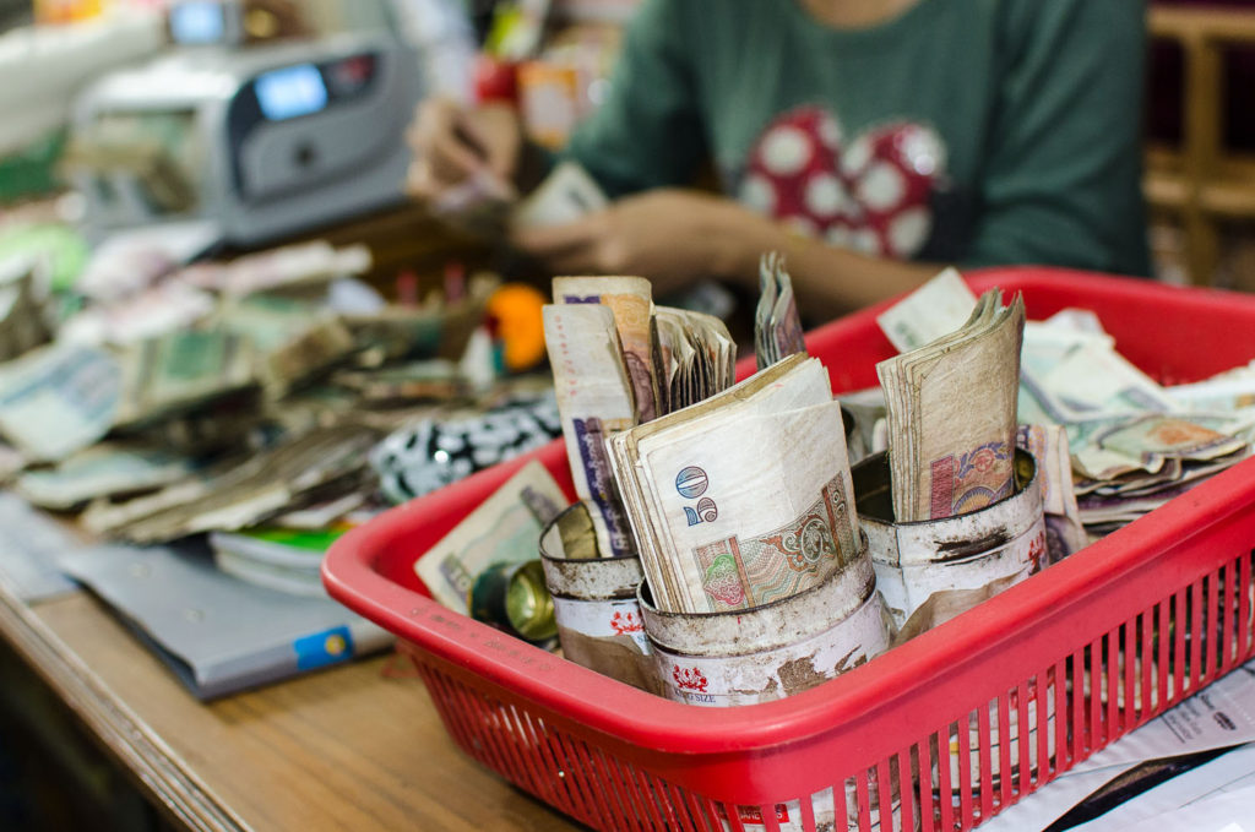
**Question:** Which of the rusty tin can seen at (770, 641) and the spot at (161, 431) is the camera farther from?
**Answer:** It's the spot at (161, 431).

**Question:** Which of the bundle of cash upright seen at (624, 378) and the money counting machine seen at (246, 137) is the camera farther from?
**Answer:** It's the money counting machine.

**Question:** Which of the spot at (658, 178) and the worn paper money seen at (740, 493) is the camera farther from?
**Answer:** It's the spot at (658, 178).

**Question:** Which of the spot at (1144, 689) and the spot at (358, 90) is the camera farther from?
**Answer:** It's the spot at (358, 90).

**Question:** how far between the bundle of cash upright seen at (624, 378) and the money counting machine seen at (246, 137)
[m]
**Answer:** approx 0.732 metres

